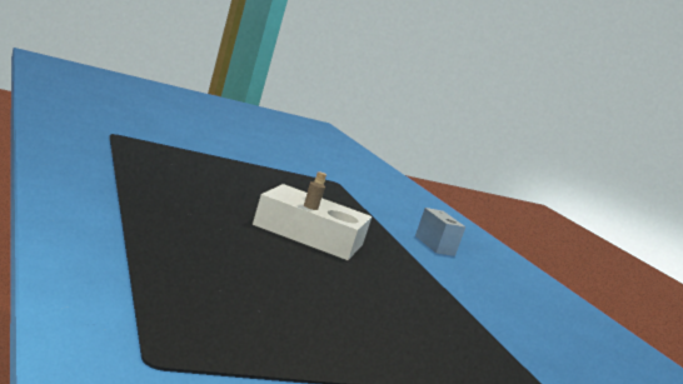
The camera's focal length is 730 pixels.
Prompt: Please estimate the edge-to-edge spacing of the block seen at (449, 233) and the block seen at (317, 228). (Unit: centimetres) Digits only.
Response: 13

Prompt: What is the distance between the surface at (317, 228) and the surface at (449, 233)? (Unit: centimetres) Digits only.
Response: 23

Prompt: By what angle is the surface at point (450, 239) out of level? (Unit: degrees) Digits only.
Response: 90

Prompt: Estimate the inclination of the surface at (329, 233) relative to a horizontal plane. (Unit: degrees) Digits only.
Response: 90

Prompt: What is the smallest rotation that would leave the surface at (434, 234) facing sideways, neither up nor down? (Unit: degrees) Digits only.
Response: 0

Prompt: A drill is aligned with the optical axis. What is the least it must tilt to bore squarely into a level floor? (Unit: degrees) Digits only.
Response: 77

